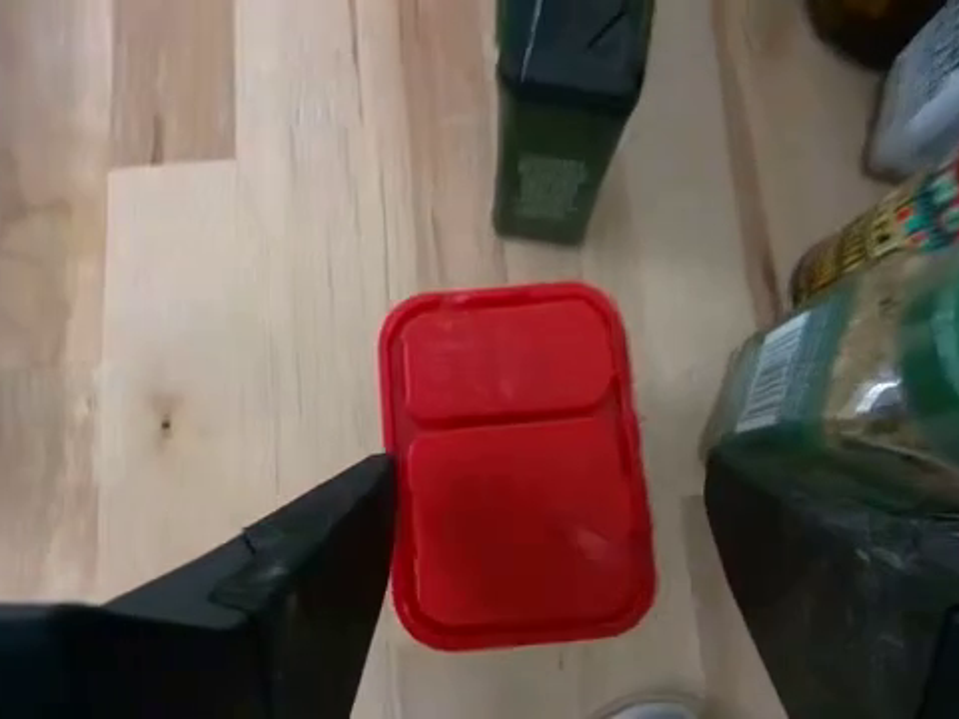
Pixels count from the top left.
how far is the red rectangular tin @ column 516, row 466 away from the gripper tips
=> 0.2 in
